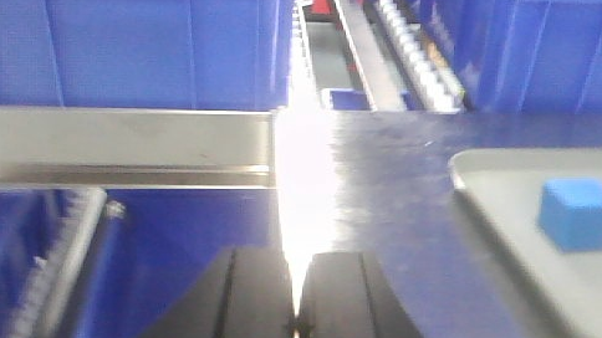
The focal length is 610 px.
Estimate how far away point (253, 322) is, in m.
0.10
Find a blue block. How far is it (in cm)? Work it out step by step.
Location: (578, 211)
Endpoints: (580, 178), (580, 250)
Apparent span = 250 - 178 = 72 px
Physical span ~ 4.7 cm
Depth = focal length * physical span / apparent span = 610 * 4.7 / 72 = 39.8 cm
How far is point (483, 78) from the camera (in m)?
0.65
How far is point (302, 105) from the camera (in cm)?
69.8
